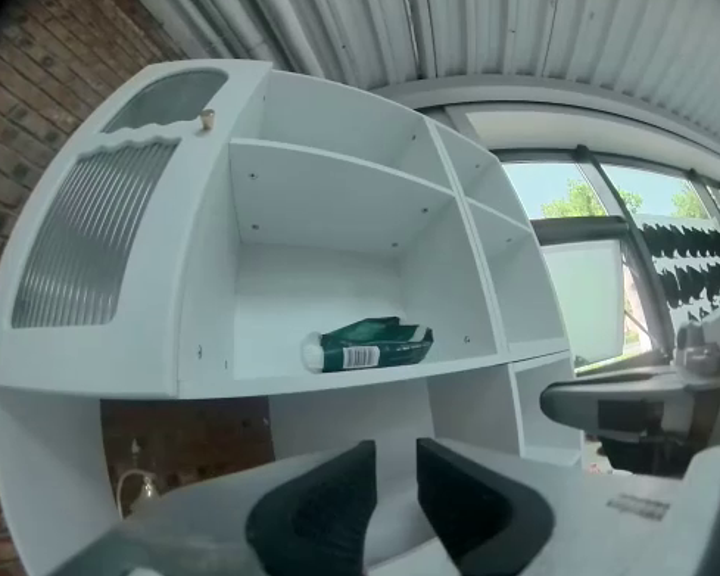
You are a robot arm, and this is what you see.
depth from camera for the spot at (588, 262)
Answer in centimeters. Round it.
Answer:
94 cm.
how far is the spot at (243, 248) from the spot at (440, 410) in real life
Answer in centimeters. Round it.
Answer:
54 cm.
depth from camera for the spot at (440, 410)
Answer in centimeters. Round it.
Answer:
40 cm.
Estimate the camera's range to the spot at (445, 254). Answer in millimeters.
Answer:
412 mm.
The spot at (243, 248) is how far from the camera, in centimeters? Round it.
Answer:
46 cm.
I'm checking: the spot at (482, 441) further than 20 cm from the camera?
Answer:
Yes.
